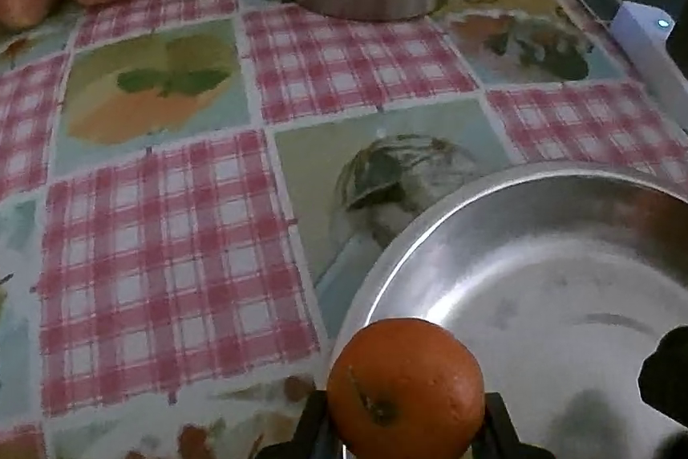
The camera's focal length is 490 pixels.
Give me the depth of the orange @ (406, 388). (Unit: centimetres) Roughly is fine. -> About 10 cm.
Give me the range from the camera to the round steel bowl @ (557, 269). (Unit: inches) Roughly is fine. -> About 8 in.
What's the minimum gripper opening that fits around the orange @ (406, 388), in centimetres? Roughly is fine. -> About 3 cm.
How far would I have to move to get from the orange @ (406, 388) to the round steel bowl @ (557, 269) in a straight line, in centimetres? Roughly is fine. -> About 14 cm.
